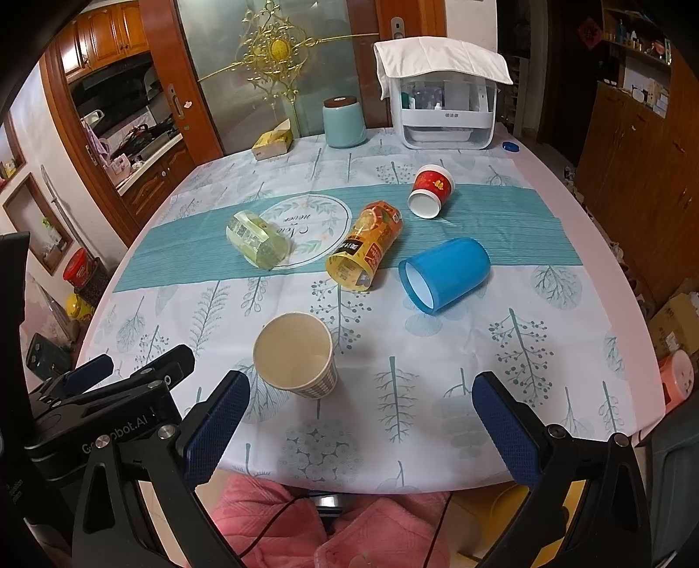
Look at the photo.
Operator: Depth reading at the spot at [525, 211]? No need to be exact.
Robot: approx. 17 in
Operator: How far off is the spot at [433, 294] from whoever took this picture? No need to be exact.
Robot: approx. 12 in
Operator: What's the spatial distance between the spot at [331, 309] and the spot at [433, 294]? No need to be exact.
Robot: approx. 5 in
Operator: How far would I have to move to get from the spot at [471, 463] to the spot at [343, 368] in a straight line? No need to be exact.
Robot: approx. 7 in
